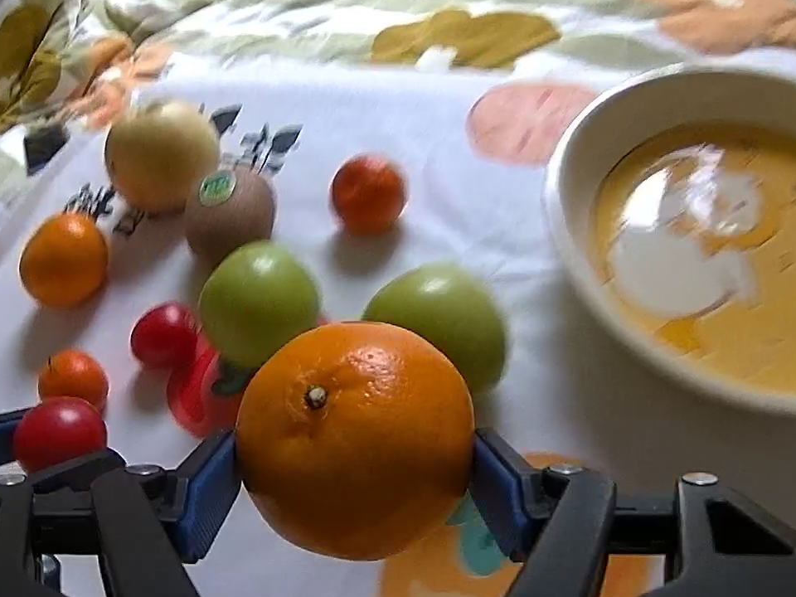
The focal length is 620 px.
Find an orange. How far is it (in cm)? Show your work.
Pixel: (356, 425)
Endpoints: (235, 441), (473, 441)
Apparent size = 473 − 235 = 238 px
Physical size ≈ 4.9 cm
Depth = focal length × physical size ÷ apparent size = 620 × 4.9 ÷ 238 = 12.8 cm
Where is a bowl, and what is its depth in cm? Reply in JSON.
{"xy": [656, 103], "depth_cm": 28.0}
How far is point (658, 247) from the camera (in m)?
0.25
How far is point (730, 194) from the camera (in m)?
0.25
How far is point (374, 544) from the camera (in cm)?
11.8
